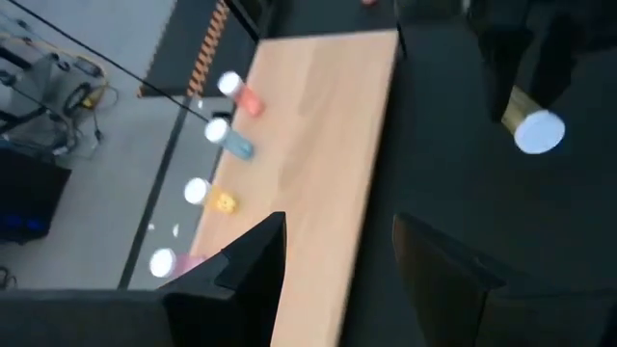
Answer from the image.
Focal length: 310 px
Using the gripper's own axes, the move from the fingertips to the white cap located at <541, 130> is 5.5 inches right, 0.6 inches up and 4.0 inches forward.
